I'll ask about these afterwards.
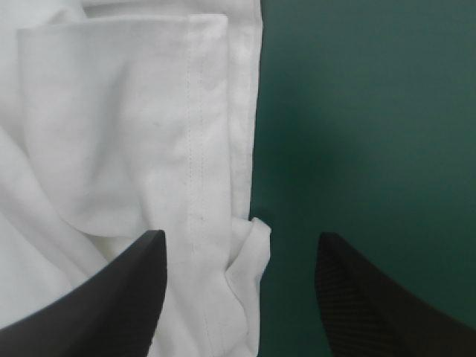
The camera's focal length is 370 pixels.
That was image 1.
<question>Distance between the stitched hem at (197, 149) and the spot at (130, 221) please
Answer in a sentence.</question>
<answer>I get 5.8 centimeters.</answer>
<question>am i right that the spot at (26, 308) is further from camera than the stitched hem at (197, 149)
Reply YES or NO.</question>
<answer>YES</answer>
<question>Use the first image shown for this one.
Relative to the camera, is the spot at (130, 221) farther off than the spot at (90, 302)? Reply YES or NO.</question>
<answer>YES</answer>
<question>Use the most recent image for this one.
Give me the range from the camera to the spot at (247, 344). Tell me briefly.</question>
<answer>Estimated at 22.1 centimeters.</answer>
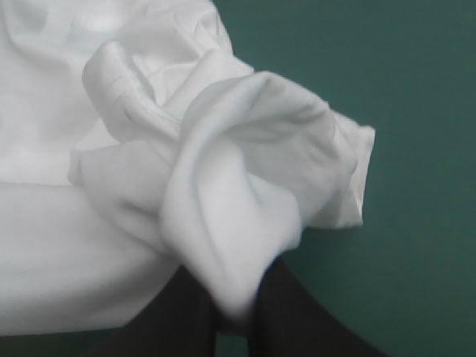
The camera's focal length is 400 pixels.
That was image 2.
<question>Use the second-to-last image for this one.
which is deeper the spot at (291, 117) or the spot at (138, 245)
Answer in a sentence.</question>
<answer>The spot at (291, 117) is more distant.</answer>
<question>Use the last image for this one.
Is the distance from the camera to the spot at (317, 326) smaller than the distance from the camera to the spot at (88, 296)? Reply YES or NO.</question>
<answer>YES</answer>
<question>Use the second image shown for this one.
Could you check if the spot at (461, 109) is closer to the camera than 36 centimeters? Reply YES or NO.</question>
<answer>YES</answer>
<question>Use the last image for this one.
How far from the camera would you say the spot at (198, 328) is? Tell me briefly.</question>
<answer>7.4 centimeters from the camera.</answer>
